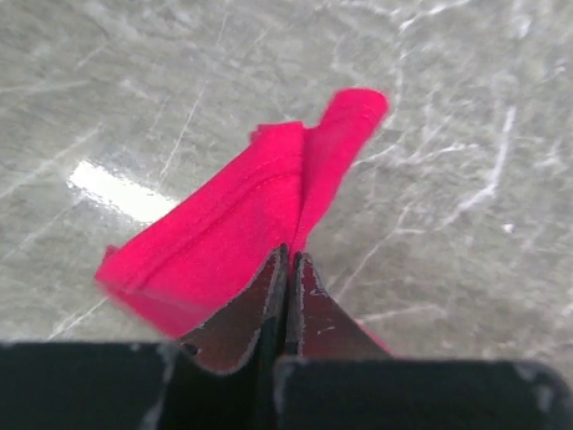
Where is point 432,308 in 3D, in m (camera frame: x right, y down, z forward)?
(0.133, 0.084, 0.436)

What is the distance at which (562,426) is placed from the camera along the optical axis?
0.029 metres

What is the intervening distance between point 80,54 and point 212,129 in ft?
0.389

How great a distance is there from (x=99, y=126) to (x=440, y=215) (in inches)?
12.05

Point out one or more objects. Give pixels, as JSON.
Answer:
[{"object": "red cloth", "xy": [290, 182]}]

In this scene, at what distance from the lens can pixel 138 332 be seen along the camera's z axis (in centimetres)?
37.6

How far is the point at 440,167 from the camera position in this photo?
457mm

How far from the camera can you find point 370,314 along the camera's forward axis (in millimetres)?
422

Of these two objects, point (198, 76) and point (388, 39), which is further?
point (388, 39)

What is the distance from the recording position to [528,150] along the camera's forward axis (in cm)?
48.5

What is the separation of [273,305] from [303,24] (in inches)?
15.52

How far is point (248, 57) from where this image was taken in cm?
42.7

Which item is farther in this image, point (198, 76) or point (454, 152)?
point (454, 152)

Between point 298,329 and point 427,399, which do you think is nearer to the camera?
point 427,399

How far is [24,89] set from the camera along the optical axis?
0.381 meters

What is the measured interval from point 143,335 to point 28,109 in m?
0.194

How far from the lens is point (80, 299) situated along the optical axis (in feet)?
1.215

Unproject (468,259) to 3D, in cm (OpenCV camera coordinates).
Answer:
(17.2, 4.2, 45.2)
